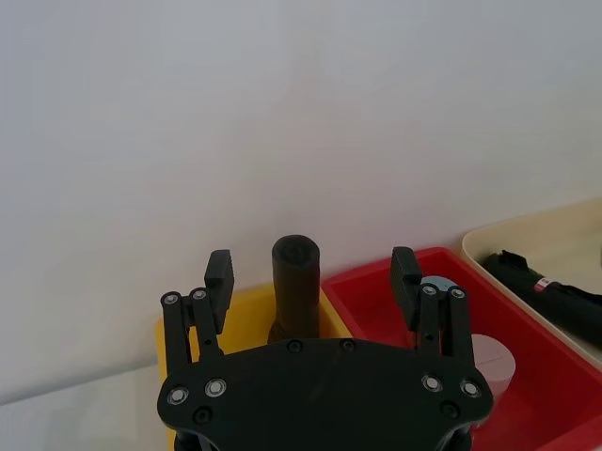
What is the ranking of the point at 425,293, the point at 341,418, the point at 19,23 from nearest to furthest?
the point at 341,418 < the point at 425,293 < the point at 19,23

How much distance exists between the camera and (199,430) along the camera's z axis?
0.097 meters

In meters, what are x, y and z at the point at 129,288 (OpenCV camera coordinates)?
(-0.176, 0.064, 0.379)

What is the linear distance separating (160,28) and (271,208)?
7.30 inches

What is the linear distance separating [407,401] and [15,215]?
1.127 feet

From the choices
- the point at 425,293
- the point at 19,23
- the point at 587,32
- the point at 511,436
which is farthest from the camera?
the point at 587,32

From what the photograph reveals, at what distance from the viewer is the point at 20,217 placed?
0.310 meters

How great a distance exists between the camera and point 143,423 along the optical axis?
1.238 feet

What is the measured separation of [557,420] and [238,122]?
43.0 cm

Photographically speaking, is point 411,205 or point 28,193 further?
point 411,205

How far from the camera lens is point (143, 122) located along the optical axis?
297mm

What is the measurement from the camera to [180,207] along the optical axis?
347mm

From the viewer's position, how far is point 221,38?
28.5cm

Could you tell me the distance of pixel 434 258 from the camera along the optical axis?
1.607 feet

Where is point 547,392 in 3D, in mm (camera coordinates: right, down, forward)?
(259, 173, 382)

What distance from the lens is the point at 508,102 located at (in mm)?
426

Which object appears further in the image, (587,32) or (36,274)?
(587,32)

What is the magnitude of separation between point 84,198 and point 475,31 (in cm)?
40.0

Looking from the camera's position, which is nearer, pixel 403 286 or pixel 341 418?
pixel 341 418

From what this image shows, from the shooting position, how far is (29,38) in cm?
25.0

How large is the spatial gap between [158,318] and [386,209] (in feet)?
0.945

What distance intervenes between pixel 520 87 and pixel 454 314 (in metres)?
0.391

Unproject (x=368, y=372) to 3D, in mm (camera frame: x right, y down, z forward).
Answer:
(21, 44, 111)
